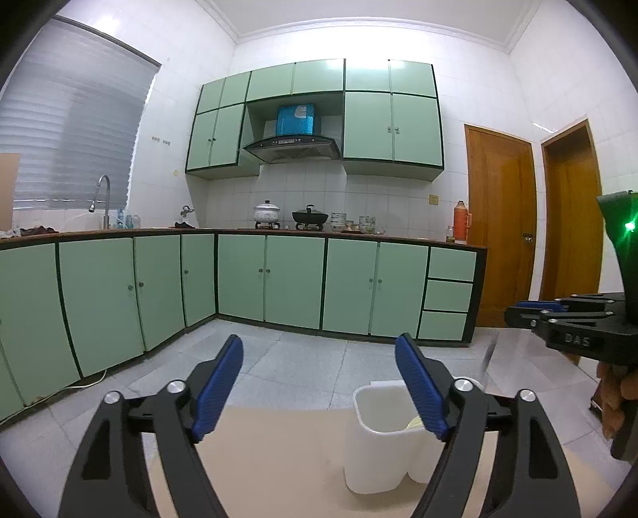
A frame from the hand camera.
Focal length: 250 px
Seen from the camera, the white utensil holder near (383, 438) lies at a depth of 16 centimetres.
The distance from the camera to the point at (509, 332) is 185 centimetres.
The camera is separated from the point at (428, 112) by 149 centimetres.
Between the point at (169, 379) and the point at (154, 148), the one lying at greater depth is the point at (154, 148).
As the crow flies, the point at (356, 75) to the point at (154, 148) is 185 centimetres.
